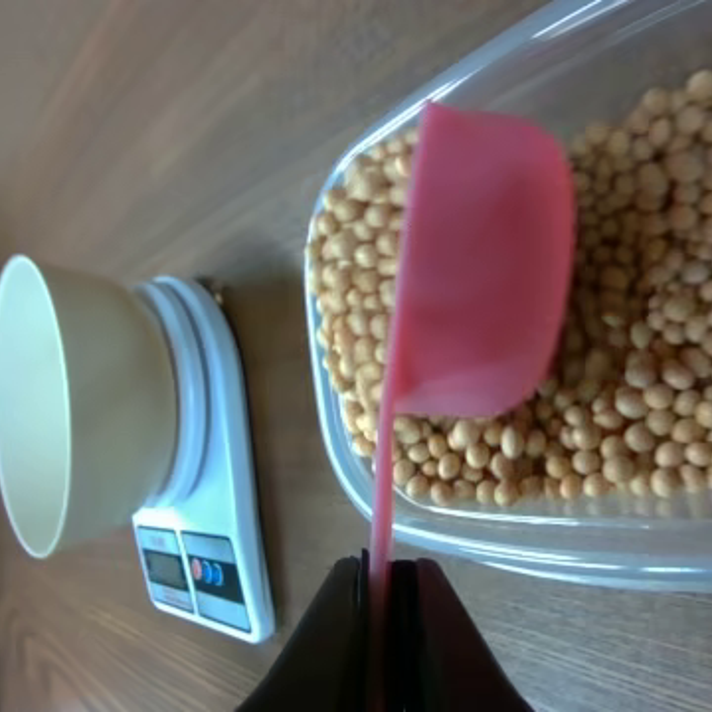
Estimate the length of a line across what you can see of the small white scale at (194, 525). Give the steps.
Physical span ≈ 21.4 cm
Opposite edges: (166, 278), (211, 627)
Span in pixels = √((211 - 166)² + (627 - 278)²) = 352 px
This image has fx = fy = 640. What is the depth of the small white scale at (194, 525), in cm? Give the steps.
Depth = focal length × physical span / span in pixels = 640 × 21.4 / 352 = 38.9 cm
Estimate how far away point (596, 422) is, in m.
0.153
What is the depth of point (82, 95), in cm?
58.5
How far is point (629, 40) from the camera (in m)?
0.131
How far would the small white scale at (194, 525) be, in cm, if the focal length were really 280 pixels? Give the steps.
Depth = focal length × physical span / span in pixels = 280 × 21.4 / 352 = 17.0 cm
